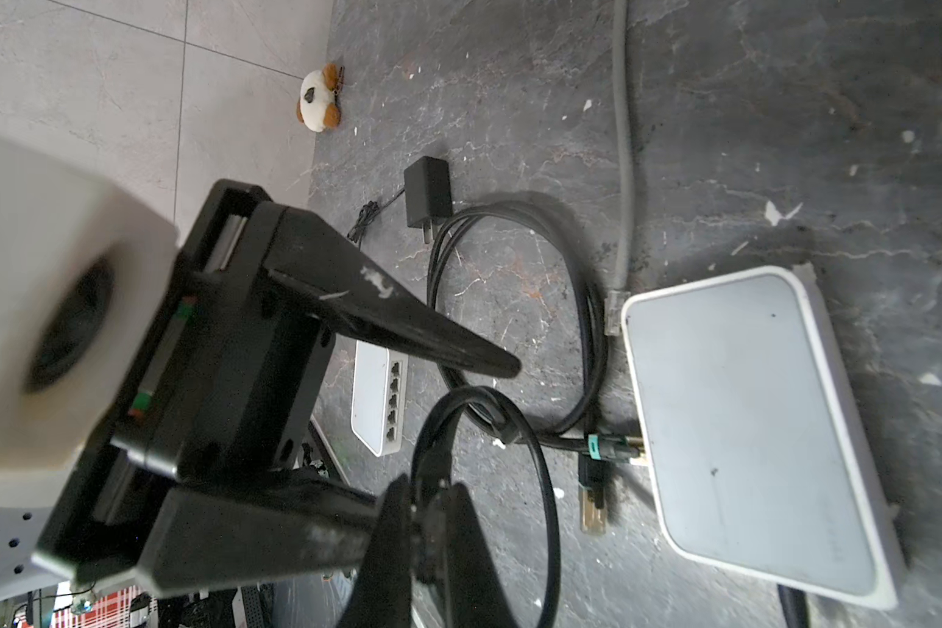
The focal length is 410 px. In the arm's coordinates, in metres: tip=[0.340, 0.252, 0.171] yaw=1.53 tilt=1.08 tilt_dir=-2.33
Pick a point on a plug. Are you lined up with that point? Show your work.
Plug: at (426, 176)
Going straight down, the gripper lands at: (685, 425)
Offset right in the picture ≈ -0.181 m
Offset up in the picture ≈ 0.156 m
Picture right, in the arm's axes = (cos(yaw), sin(yaw)) = (cos(1.53), sin(1.53)) = (0.041, 0.999)
Picture up, in the arm's axes = (-sin(yaw), cos(yaw)) = (-0.999, 0.041)
Move = offset right × picture right + offset up × picture up = -0.181 × (0.041, 0.999) + 0.156 × (-0.999, 0.041) = (-0.163, -0.174) m
Target = tip + move = (0.340, 0.252) + (-0.163, -0.174) = (0.177, 0.078) m
Distance to move = √((-0.163)² + (-0.174)²) = 0.238 m
Lined up (within 0.02 m)? 0.238 ≥ 0.02, so no
